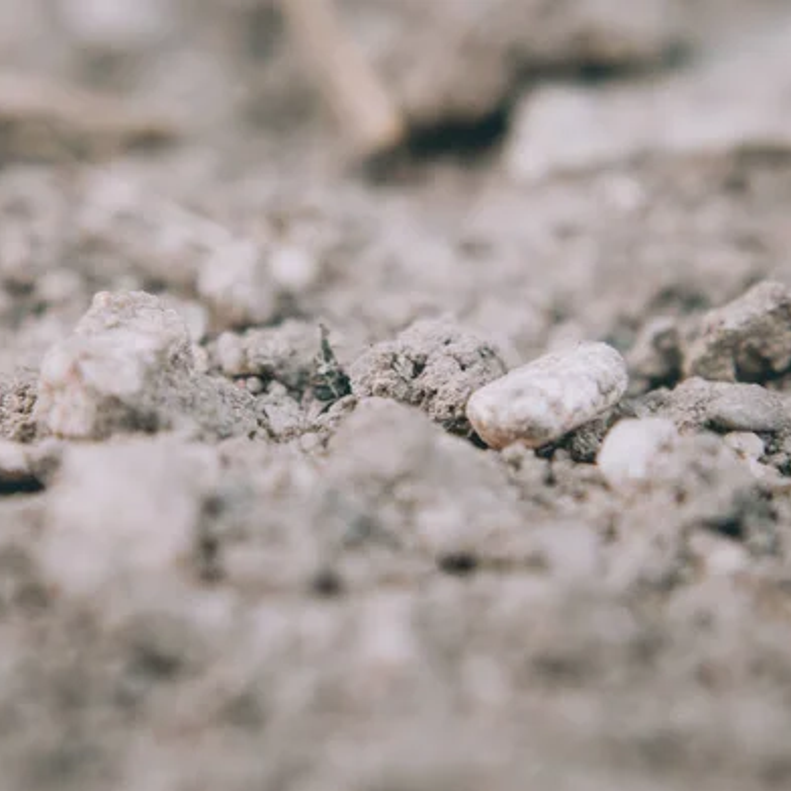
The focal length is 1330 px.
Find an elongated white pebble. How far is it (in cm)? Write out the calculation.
Position in the image: (549, 395)
Endpoints: (472, 425), (624, 365)
Span in the image = sqrt((624 - 472)^2 + (425 - 365)^2) = 163 px
Actual span ≈ 1.6 cm
Depth = focal length * actual span / span in the image = 1330 * 1.6 / 163 = 13.1 cm
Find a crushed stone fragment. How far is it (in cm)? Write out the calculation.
Position in the image: (134, 377)
Endpoints: (43, 361), (251, 399)
Span in the image = sqrt((251 - 43)^2 + (399 - 361)^2) = 211 px
Actual span ≈ 2.0 cm
Depth = focal length * actual span / span in the image = 1330 * 2.0 / 211 = 12.6 cm
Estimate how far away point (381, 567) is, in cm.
11.3
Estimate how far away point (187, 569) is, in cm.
11.0
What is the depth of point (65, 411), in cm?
12.5
